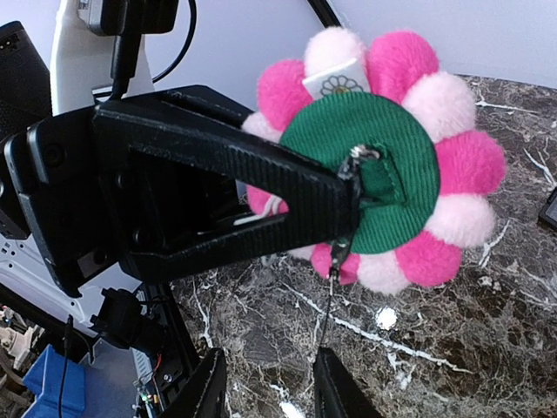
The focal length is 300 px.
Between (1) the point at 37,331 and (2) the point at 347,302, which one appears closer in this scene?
(2) the point at 347,302

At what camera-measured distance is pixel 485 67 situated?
16.16 inches

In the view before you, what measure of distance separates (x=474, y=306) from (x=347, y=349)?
14.9cm

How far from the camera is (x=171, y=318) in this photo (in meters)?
0.51

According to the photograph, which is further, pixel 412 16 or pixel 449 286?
pixel 412 16

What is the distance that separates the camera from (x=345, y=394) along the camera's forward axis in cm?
6.4

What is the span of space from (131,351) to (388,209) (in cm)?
62.4

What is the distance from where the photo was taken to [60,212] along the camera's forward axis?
7.9 cm

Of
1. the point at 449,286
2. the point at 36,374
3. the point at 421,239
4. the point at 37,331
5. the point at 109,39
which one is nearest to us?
the point at 421,239

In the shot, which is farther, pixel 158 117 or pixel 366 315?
pixel 366 315

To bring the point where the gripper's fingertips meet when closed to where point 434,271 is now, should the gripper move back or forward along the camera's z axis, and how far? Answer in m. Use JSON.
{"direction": "back", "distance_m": 0.030}

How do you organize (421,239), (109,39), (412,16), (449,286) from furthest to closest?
(412,16), (449,286), (109,39), (421,239)

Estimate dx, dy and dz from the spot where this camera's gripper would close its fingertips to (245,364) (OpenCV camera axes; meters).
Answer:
(-0.034, 0.158, 0.274)

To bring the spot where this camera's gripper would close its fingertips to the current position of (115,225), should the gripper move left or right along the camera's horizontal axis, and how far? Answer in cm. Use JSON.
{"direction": "left", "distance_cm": 5.3}

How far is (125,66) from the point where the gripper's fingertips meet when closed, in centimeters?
12.0

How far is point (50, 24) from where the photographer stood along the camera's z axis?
37.0cm

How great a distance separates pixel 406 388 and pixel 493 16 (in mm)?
559

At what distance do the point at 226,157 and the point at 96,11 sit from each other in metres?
0.07

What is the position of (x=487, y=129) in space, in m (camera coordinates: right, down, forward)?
(0.332, -0.123, 0.360)

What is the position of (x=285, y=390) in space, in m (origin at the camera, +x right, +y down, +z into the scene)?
(0.017, 0.216, 0.312)

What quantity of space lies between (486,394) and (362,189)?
277 millimetres

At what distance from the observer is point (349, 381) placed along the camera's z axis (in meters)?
0.07

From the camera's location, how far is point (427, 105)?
0.178 ft

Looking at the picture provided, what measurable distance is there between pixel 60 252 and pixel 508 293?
1.166 ft

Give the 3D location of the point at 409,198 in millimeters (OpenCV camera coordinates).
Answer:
(32, -3, 63)

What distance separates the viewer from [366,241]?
72 mm

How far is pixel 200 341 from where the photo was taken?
44.1cm
